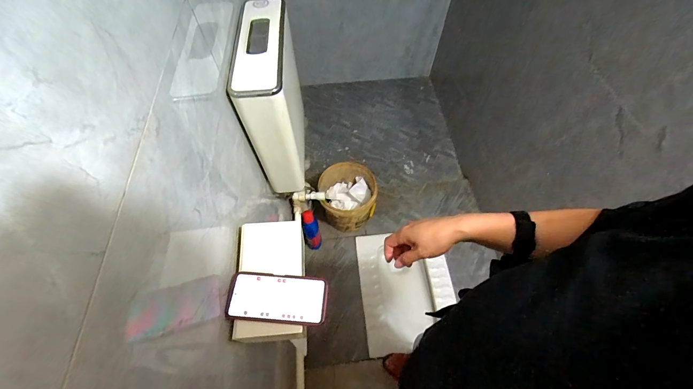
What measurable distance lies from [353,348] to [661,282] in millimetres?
1102

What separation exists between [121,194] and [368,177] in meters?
1.159

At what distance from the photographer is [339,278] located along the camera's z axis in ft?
4.403

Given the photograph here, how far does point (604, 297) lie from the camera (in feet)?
1.175

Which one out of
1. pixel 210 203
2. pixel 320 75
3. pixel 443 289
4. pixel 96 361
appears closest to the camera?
pixel 96 361

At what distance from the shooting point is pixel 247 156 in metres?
0.720

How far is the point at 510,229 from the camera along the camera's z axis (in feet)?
1.439

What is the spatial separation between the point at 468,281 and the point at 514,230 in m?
1.015

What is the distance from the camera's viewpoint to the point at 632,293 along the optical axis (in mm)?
345

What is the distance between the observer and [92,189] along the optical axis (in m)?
0.254

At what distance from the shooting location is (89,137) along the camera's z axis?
0.256 metres

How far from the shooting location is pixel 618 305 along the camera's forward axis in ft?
1.148

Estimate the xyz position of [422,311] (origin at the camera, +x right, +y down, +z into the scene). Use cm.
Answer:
(32.6, 50.3, 130.3)

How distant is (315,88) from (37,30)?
6.053ft

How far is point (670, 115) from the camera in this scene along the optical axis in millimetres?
665

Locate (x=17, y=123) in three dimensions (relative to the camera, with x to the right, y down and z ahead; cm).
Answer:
(-21.6, -4.7, 20.0)

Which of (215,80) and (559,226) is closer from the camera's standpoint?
(559,226)

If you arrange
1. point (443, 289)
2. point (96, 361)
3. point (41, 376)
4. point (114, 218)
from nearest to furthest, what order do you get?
1. point (41, 376)
2. point (96, 361)
3. point (114, 218)
4. point (443, 289)

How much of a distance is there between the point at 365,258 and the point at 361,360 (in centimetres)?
40.9

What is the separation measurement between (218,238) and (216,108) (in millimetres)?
239

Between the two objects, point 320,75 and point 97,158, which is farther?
point 320,75

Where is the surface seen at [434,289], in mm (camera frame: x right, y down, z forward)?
(392, 423, 1343)

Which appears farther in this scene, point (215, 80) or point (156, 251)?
point (215, 80)
